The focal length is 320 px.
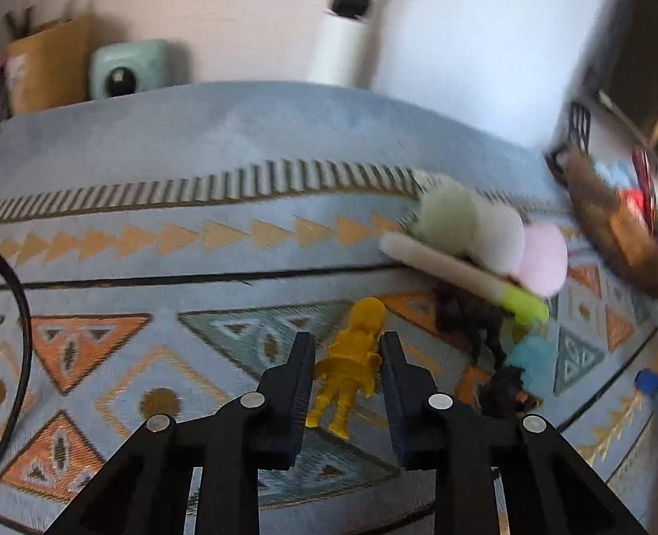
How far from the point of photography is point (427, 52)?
0.293m

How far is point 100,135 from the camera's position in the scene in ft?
0.635

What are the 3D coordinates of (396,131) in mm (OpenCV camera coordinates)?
(62, -127, 269)

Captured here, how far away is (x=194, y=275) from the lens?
149mm

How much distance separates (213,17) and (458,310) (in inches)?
13.13

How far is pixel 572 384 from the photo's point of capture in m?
0.150

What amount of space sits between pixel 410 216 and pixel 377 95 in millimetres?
133

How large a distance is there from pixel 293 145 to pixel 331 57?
3.43 inches

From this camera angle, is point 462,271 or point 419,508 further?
point 462,271

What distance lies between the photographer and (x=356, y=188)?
0.682 feet

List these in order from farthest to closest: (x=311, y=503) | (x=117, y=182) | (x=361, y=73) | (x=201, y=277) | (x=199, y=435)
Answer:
(x=361, y=73) > (x=117, y=182) > (x=201, y=277) > (x=311, y=503) > (x=199, y=435)

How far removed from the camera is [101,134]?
0.637 feet

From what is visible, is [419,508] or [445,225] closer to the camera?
[419,508]

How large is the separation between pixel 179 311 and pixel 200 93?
184 millimetres

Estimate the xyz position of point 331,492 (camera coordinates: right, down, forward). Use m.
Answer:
(0.000, 0.086, 0.098)

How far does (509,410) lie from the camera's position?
0.114 meters

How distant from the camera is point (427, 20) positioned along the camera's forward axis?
261 millimetres

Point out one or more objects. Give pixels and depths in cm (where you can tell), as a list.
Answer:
- black cable [26,334]
- white pole [348,23]: 19.5 cm
- pale blue toy [532,360]: 13.1 cm
- green-capped highlighter [476,278]: 16.5 cm
- cardboard holder [42,69]
- patterned blue rug [144,278]: 14.0 cm
